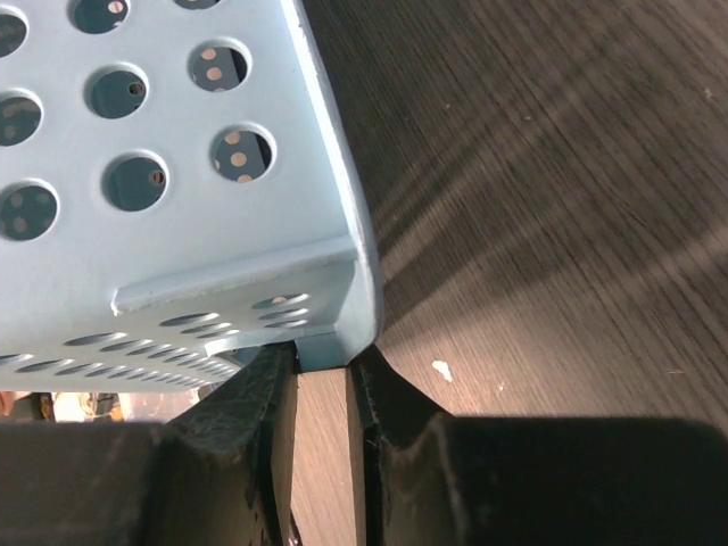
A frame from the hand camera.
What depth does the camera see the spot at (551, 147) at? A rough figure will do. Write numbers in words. Six inches
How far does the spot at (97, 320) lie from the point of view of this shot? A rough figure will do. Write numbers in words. Three inches
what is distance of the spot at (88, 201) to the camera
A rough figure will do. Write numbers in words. Three inches
